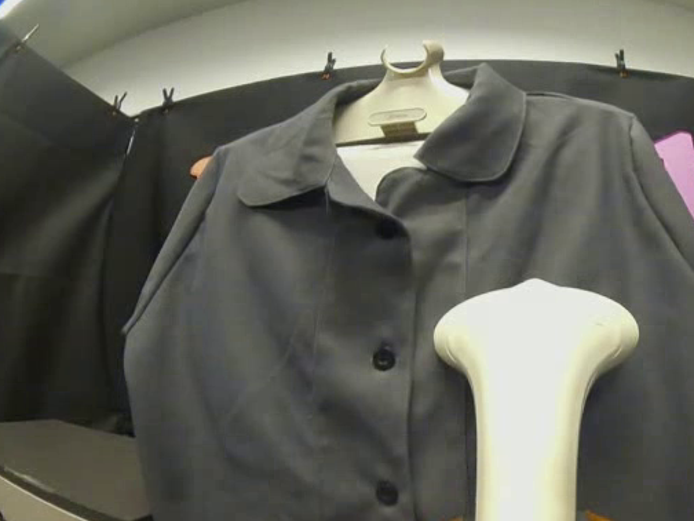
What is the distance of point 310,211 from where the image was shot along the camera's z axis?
1.142 feet

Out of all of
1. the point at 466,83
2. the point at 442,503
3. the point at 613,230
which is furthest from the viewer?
the point at 466,83

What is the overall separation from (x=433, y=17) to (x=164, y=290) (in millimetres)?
2327

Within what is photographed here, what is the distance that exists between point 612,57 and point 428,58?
104.6 centimetres

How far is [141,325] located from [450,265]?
25.2 centimetres

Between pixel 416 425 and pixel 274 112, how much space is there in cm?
115.9

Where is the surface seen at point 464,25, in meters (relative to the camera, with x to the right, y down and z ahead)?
(0.451, -1.413, 2.001)

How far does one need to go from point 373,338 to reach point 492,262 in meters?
0.097

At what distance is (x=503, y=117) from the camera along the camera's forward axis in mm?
325

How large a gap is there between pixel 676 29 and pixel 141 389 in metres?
2.883

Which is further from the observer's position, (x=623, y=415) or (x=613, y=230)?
(x=613, y=230)

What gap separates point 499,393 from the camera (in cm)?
13.8

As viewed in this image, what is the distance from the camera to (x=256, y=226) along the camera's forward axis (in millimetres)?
361

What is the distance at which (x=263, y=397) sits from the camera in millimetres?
305

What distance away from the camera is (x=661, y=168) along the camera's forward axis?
261 millimetres

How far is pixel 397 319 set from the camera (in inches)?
11.41

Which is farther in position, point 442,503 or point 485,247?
point 485,247

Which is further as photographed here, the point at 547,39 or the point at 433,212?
the point at 547,39

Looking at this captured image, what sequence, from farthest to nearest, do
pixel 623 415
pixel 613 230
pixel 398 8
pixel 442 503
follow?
pixel 398 8 > pixel 613 230 > pixel 442 503 > pixel 623 415

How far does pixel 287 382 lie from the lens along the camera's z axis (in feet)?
0.995

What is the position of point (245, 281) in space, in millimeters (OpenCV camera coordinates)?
(-80, 16, 346)

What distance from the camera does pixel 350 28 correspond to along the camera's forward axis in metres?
2.146

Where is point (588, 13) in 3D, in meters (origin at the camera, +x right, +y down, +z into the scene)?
(1.106, -1.661, 1.903)
